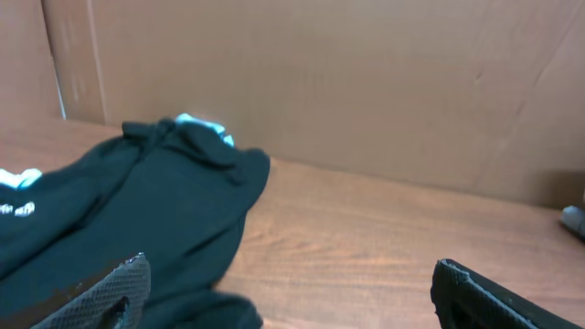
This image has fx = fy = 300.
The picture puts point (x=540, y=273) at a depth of 16.7 inches.
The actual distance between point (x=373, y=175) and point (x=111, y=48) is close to 23.1 inches.
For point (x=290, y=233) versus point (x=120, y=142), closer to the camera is point (x=290, y=233).
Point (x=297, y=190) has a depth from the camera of 20.7 inches.
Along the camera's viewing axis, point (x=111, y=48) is 22.6 inches out.
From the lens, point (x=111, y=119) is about 25.5 inches away.
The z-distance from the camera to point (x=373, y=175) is 25.0 inches.
